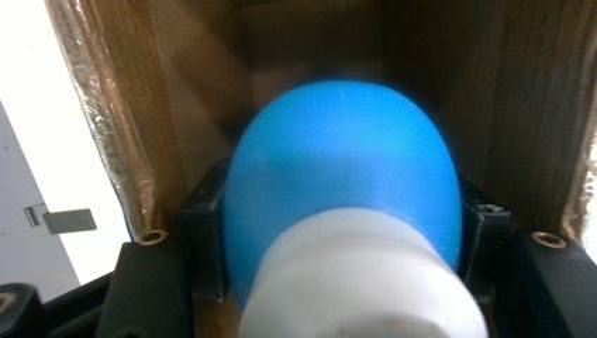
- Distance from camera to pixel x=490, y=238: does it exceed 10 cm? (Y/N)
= N
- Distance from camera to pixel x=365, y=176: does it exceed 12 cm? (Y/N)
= N
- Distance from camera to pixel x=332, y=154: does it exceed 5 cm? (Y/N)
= Y
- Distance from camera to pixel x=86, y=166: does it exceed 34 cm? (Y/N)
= N
